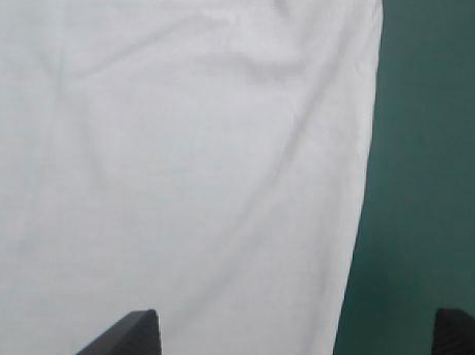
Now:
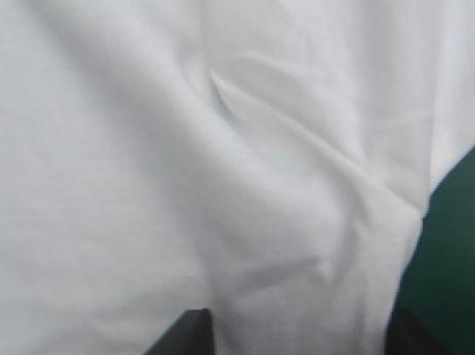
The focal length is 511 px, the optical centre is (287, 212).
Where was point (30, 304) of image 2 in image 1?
[162, 9]
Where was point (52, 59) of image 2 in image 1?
out of view
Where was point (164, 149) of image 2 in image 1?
out of view
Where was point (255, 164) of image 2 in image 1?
out of view
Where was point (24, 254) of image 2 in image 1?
out of view
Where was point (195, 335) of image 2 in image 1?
on the gripper
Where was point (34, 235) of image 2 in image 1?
out of view
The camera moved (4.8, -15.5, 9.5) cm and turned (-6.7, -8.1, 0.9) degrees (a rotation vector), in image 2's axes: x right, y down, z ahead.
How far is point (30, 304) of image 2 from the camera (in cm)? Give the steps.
Same point in image 1: (162, 9)
Lens distortion: small
Without the rotation = (162, 9) rotated by (6.7, 8.1, -0.9) degrees = (228, -56)
Shift in y = -56 - 304 = -360 px
Pixels from centre = -56 - 212 = -268 px
Depth = (focal length · move down - pixels from centre · move ahead) / shift = (511 · (-15.5) - (-268) · 9.5) / (-360) = (-7920.5 - (-2546)) / (-360) = -5374.5 / (-360) = 14.9 cm
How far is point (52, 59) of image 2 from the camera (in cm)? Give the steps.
Same point in image 1: out of view, so can't triangulate
Depth by eye ≈ 14.4 cm
